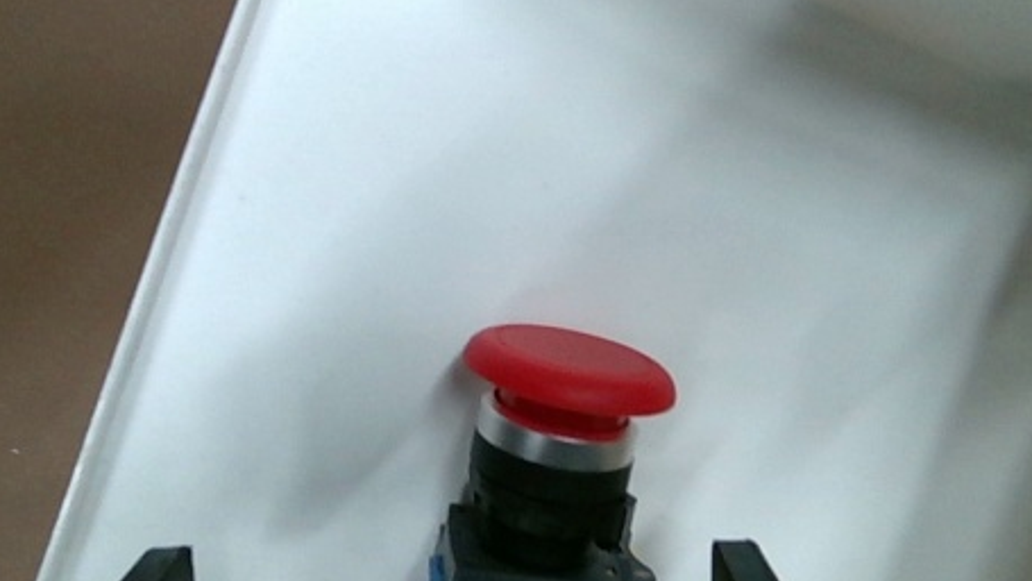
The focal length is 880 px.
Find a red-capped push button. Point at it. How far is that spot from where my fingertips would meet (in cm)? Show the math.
Where the fingertips would meet: pixel (452, 559), depth ≈ 16.4 cm
Red-capped push button: pixel (574, 384), depth ≈ 14.5 cm
Ahead = object depth - fingertip depth = 14.5 - 16.4 = -1.9 cm
Right of the fingertips ≈ 2.1 cm
Down from the fingertips ≈ -3.6 cm
Distance = √(ahead² + right² + down²) = √((-1.9)² + 2.1² + (-3.6)²) = 4.6 cm
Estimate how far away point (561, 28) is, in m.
0.169
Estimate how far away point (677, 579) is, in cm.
18.5
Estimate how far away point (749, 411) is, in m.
0.182
